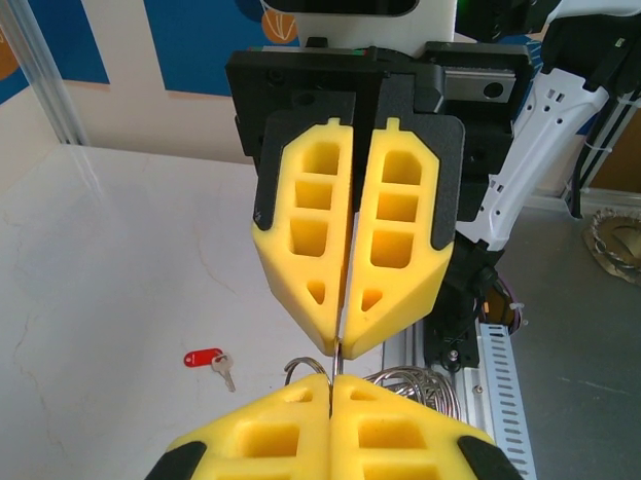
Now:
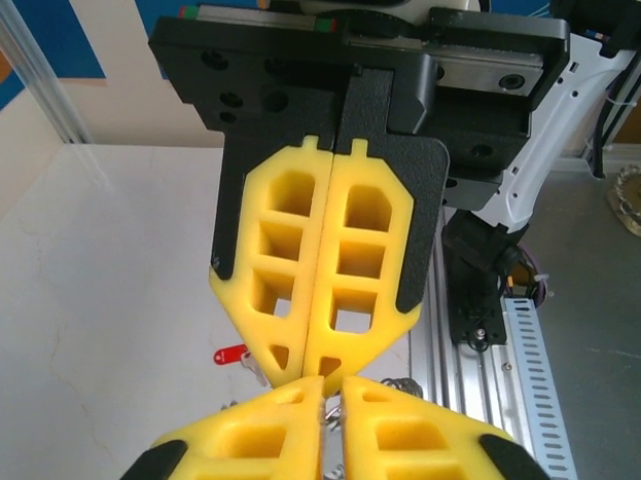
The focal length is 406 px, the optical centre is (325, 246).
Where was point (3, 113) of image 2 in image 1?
[3, 107]
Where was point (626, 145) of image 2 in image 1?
[602, 190]
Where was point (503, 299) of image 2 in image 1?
[478, 324]
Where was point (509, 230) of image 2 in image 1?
[489, 247]
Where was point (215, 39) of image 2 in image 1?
moved
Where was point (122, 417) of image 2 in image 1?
[82, 413]
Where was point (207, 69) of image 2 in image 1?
moved
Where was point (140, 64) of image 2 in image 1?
[144, 73]
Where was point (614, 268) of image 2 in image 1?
[587, 303]
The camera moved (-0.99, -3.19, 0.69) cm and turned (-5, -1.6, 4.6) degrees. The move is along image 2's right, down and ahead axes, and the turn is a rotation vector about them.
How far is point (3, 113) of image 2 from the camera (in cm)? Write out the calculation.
Same point in image 1: (3, 107)
Lens distortion: small
Corrected for the turn = (3, 107) rotated by (5, 1.6, -4.6) degrees = (0, 96)
Shift in y = 96 − 113 = -17 px
Pixels from centre = 96 − 246 = -150 px
Depth = (focal length × move down − pixels from centre × move ahead) / shift = (406 × (-3.19) − (-150) × 0.69) / (-17) = (-1295.14 − (-103.5)) / (-17) = -1191.64 / (-17) = 70.1 cm
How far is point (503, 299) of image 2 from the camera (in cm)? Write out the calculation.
Same point in image 1: (478, 324)
Lens distortion: small
Corrected for the turn = (478, 324) rotated by (5, 1.6, -4.6) degrees = (494, 276)
Shift in y = 276 − 299 = -23 px
Pixels from centre = 276 − 246 = 30 px
Depth = (focal length × move down − pixels from centre × move ahead) / shift = (406 × (-3.19) − 30 × 0.69) / (-23) = (-1295.14 − 20.7) / (-23) = -1315.84 / (-23) = 57.2 cm
